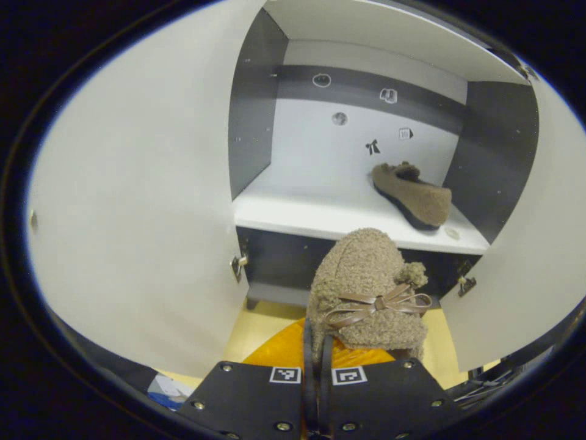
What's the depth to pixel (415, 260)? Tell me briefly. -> 22.8 inches.
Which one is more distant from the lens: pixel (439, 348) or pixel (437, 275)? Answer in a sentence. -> Pixel (437, 275) is further away.
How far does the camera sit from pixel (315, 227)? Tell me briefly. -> Somewhere near 16.5 inches.
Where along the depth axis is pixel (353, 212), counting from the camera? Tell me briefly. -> Approximately 18.3 inches.
